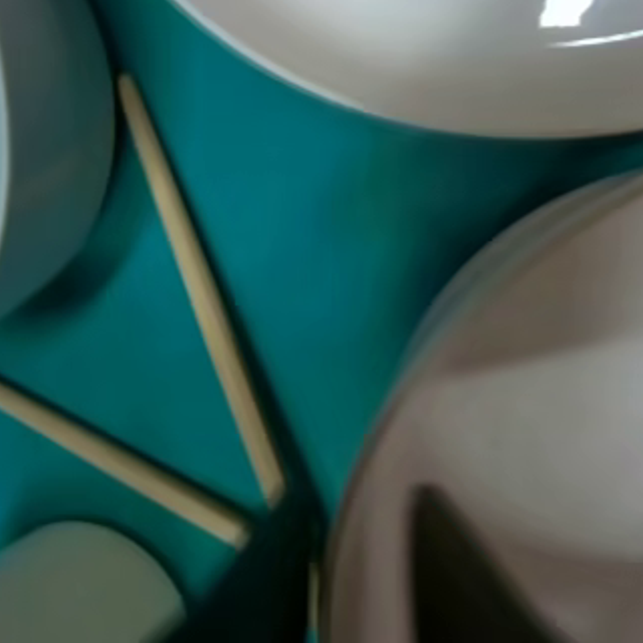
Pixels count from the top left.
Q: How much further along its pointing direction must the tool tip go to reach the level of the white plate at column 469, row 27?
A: 5.7 centimetres
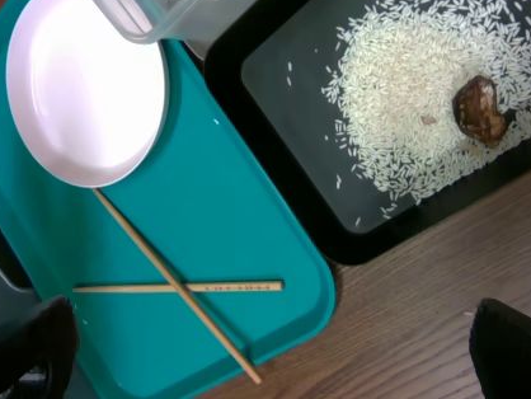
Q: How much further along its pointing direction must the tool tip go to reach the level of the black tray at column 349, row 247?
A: 18.6 centimetres
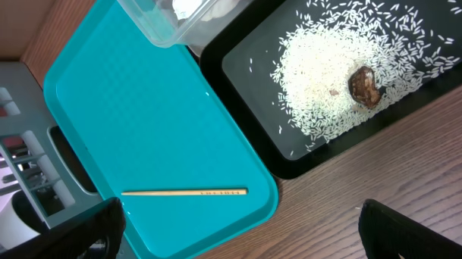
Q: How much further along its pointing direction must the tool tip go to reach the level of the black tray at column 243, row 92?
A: 24.0 centimetres
